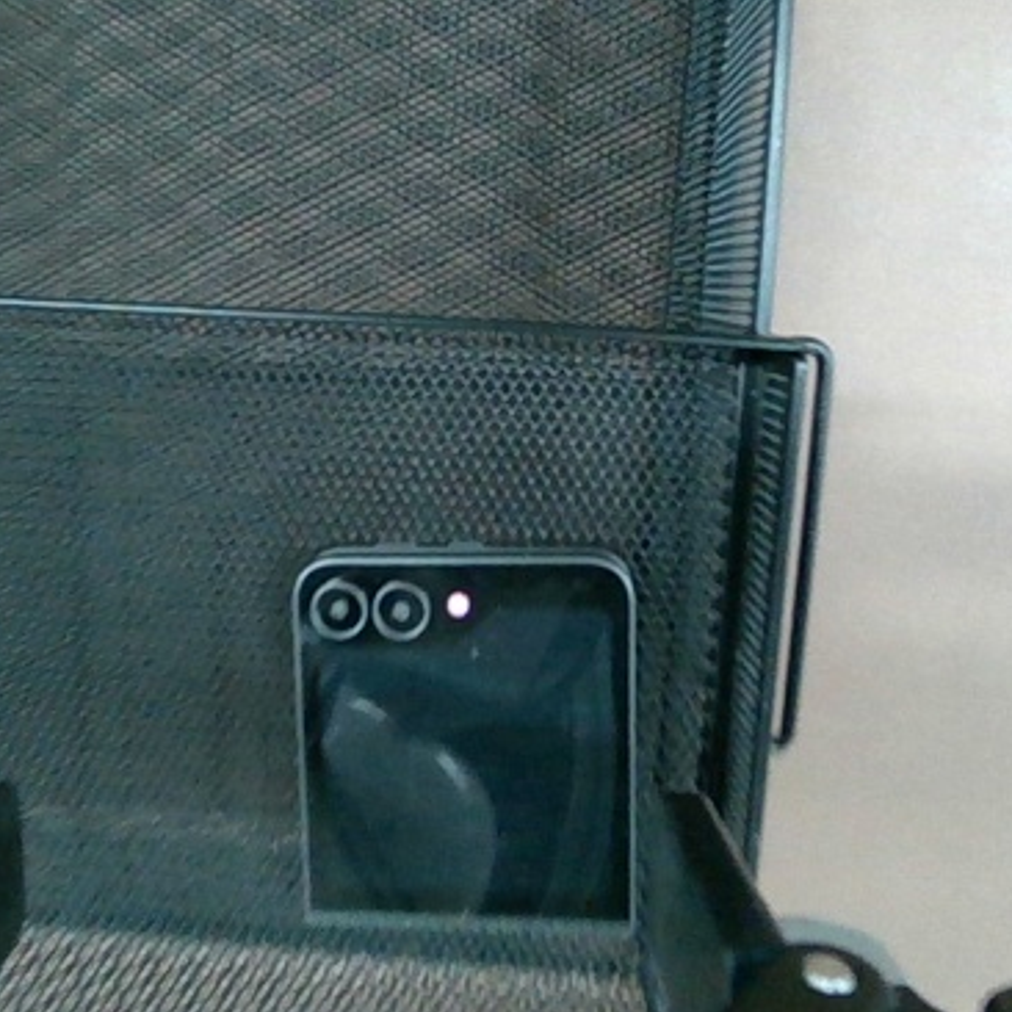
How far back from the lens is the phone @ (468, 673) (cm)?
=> Maybe 22.4 centimetres.
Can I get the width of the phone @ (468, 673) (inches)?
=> My estimate is 2.8 inches.
